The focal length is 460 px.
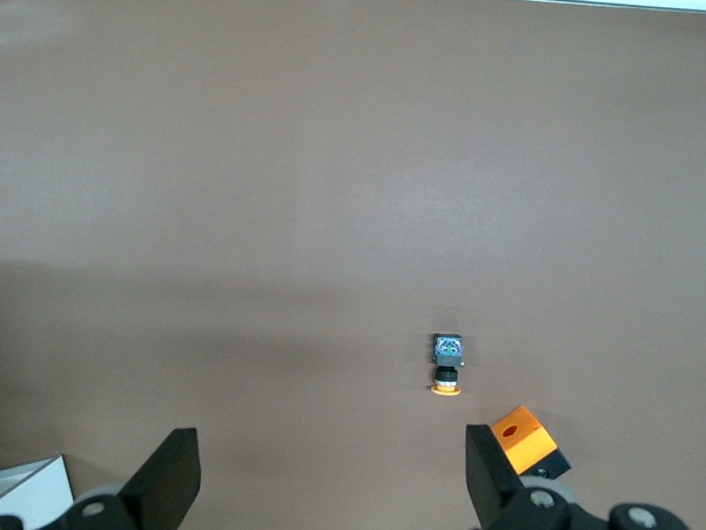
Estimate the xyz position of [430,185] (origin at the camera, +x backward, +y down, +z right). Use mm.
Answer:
(-598, -105, 102)

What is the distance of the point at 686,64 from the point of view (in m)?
0.574

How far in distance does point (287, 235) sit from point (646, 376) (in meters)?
0.522

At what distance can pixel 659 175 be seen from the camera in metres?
0.585

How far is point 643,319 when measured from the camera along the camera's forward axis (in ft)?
1.958

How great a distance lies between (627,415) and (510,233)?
0.298m

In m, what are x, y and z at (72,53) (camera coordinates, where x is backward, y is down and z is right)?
(-0.607, -0.280, -0.372)

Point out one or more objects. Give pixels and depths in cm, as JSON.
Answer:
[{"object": "table", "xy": [330, 471], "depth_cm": 62.8}, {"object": "orange block", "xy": [526, 436], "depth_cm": 54.3}, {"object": "yellow-capped button", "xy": [449, 363], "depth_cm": 58.6}]

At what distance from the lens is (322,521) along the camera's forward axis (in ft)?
2.080

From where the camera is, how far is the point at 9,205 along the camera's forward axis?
62.3cm

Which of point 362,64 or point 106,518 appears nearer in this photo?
point 106,518

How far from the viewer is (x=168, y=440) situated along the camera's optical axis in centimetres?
13.7

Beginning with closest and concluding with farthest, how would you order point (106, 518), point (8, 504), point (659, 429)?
point (106, 518)
point (8, 504)
point (659, 429)

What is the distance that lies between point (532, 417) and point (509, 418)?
38 millimetres

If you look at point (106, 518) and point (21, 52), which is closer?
point (106, 518)

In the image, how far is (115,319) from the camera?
0.627m

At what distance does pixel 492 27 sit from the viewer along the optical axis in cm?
58.2

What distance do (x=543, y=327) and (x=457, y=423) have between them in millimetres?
175
